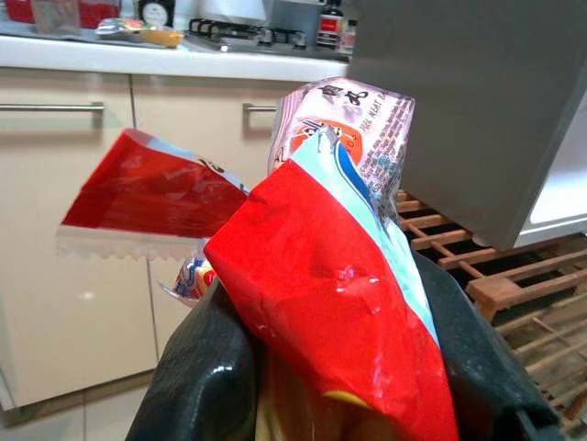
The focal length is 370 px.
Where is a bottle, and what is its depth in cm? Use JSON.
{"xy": [331, 16], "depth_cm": 94.7}
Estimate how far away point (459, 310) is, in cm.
6.6
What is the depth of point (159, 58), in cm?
58.6
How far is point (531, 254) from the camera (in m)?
0.486
